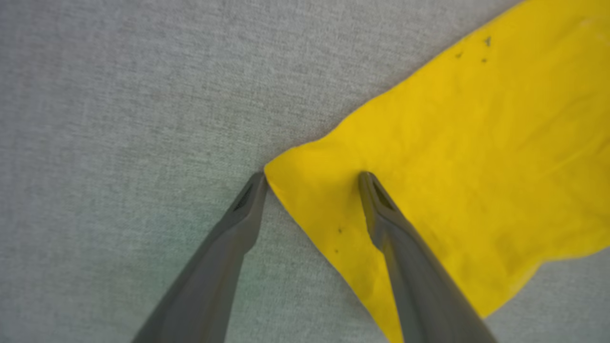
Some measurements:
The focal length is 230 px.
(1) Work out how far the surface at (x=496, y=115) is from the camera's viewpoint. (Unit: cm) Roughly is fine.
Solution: Somewhere near 10 cm.
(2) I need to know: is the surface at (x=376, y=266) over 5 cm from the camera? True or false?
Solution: true
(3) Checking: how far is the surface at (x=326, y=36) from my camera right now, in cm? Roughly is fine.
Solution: That's 10 cm.
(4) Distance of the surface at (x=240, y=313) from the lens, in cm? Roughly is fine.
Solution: 10 cm.
